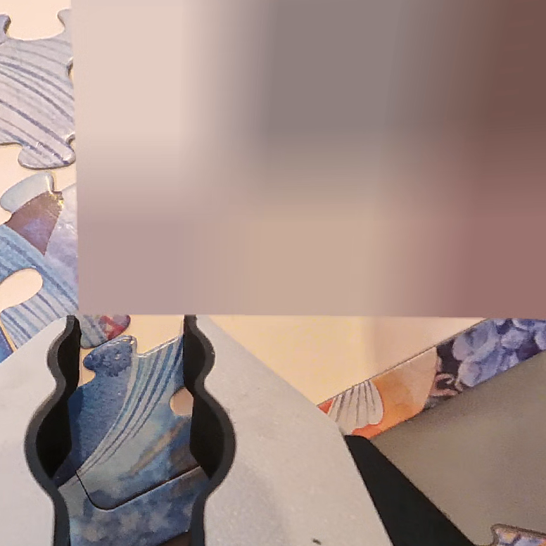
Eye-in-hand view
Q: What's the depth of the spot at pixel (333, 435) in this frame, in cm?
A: 10
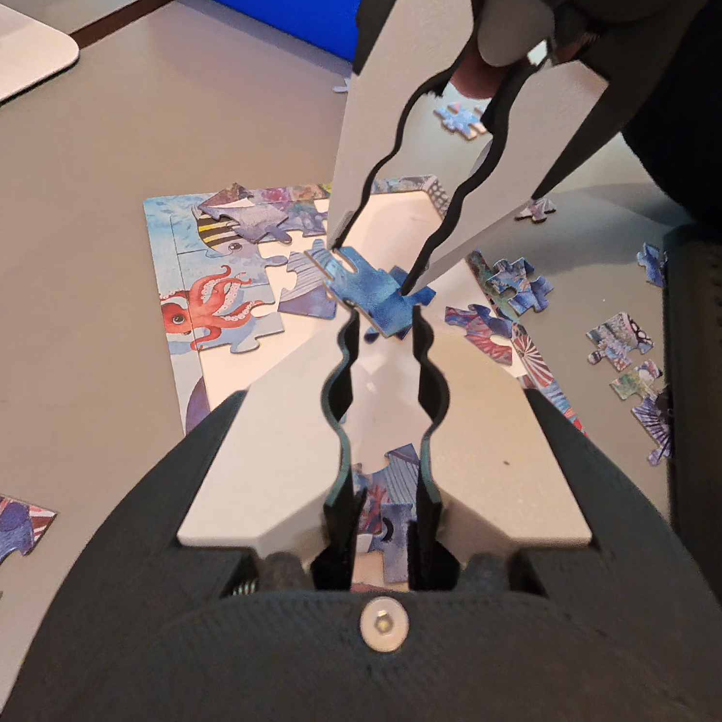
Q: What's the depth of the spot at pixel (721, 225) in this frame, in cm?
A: 29
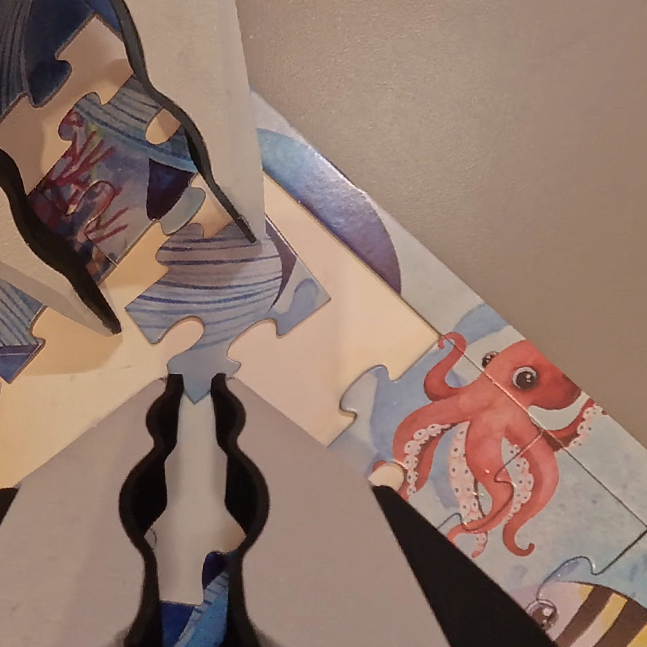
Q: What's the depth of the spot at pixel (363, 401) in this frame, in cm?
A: 15
